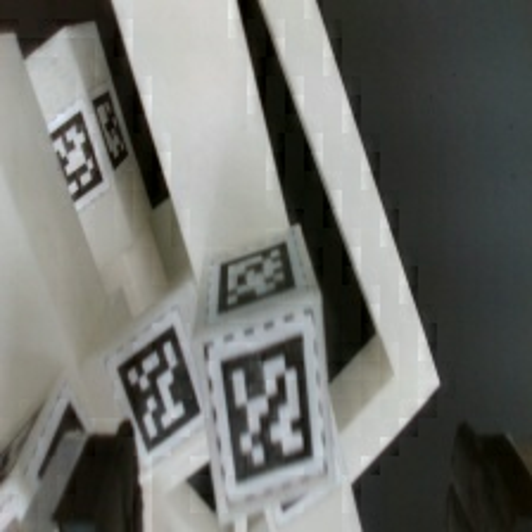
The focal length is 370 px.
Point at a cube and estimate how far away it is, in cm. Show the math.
Position in the image: (262, 345)
Endpoints: (199, 381), (324, 366)
Size in pixels = sqrt((324 - 199)^2 + (381 - 366)^2) = 126 px
Physical size: about 3.1 cm
Distance = focal length * physical size / size in pixels = 370 * 3.1 / 126 = 9.1 cm
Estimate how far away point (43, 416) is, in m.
0.11
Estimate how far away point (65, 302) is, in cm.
12.6
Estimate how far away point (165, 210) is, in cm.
20.2
